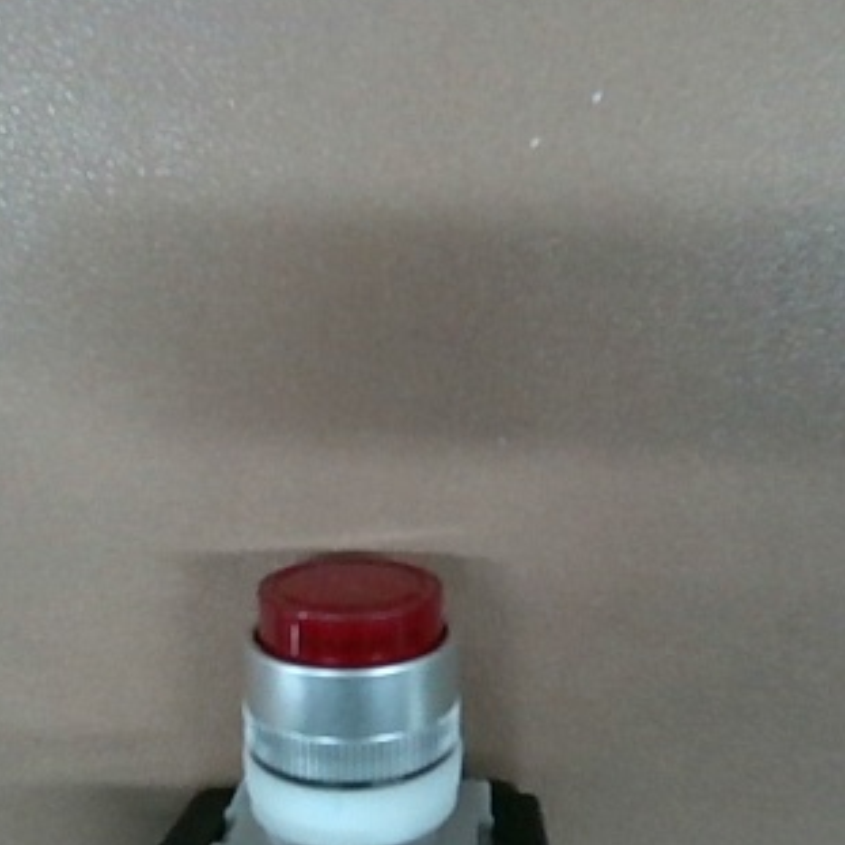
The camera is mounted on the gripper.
The small red-capped button measures 2.3 centimeters across.
